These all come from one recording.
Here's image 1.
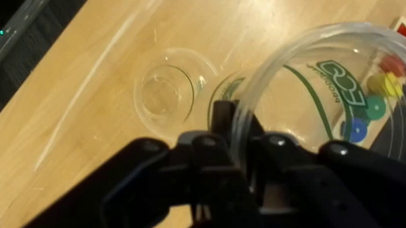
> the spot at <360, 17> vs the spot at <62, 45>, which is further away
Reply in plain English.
Of the spot at <360, 17> and the spot at <62, 45>, the one farther from the camera is the spot at <360, 17>.
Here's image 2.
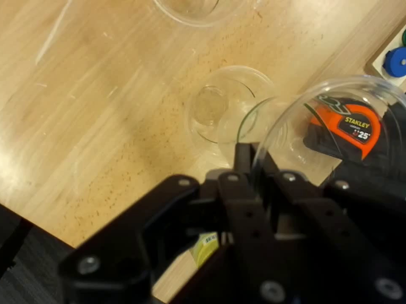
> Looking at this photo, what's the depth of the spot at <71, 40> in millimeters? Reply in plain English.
The spot at <71, 40> sits 348 mm from the camera.
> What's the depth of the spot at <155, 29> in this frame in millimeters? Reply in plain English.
Measured from the camera, the spot at <155, 29> is 360 mm away.
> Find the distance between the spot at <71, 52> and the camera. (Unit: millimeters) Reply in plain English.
In this image, the depth of the spot at <71, 52> is roughly 351 mm.
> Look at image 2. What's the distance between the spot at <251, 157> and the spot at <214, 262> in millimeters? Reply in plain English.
The distance of the spot at <251, 157> from the spot at <214, 262> is about 79 mm.
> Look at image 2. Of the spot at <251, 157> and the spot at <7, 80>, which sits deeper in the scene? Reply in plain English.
Ranking the spot at <251, 157> and the spot at <7, 80> by depth, the farther comes out as the spot at <7, 80>.
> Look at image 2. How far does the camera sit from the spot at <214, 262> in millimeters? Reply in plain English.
The distance from the camera to the spot at <214, 262> is 85 mm.
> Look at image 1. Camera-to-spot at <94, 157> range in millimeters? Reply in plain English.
Along the camera's viewing axis, the spot at <94, 157> is 450 mm out.
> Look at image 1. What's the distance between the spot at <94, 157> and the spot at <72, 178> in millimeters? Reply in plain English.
A straight line from the spot at <94, 157> to the spot at <72, 178> would be 37 mm long.
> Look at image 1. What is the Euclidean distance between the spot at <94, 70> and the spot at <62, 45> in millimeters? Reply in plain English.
The direct distance between the spot at <94, 70> and the spot at <62, 45> works out to 49 mm.
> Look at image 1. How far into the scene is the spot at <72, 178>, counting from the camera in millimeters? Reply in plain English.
The spot at <72, 178> appears at a camera distance of 442 mm.
